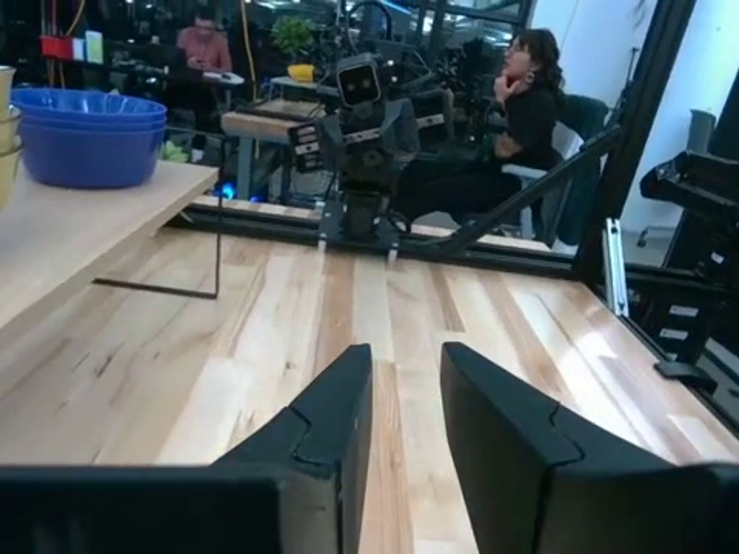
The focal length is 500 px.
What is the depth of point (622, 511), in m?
0.05
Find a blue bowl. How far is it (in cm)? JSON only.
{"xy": [73, 159], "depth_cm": 36.8}
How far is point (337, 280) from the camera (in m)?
0.67
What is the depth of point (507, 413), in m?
0.07
